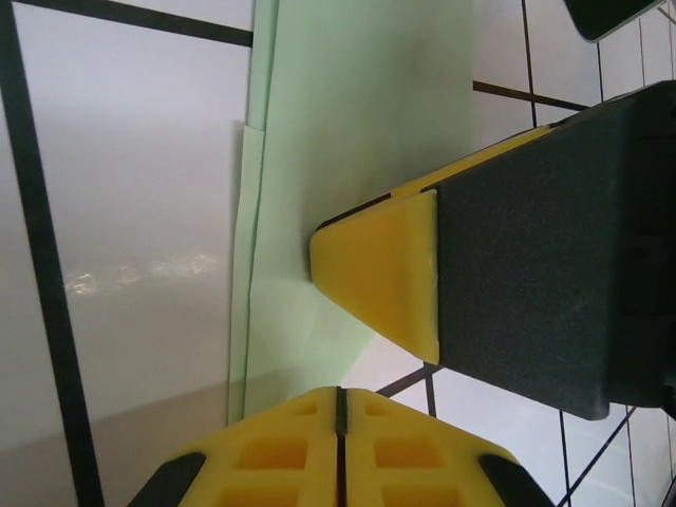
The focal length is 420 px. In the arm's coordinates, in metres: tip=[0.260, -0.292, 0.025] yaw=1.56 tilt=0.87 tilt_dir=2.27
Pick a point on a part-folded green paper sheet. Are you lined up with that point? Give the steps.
Part-folded green paper sheet: pixel (359, 127)
Spot straight below the gripper: (296, 392)
Offset right in the picture ≈ 0.021 m
Offset up in the picture ≈ 0.073 m
Picture right, in the arm's axes = (cos(yaw), sin(yaw)) = (cos(1.56), sin(1.56)) = (0.011, 1.000)
Picture up, in the arm's axes = (-sin(yaw), cos(yaw)) = (-1.000, 0.011)
Move = offset right × picture right + offset up × picture up = 0.021 × (0.011, 1.000) + 0.073 × (-1.000, 0.011) = (-0.073, 0.022) m
Target = tip + move = (0.260, -0.292) + (-0.073, 0.022) = (0.187, -0.270) m
Distance to move = √((-0.073)² + 0.022²) = 0.076 m
Lined up (within 0.02 m)? 0.076 ≥ 0.02, so no
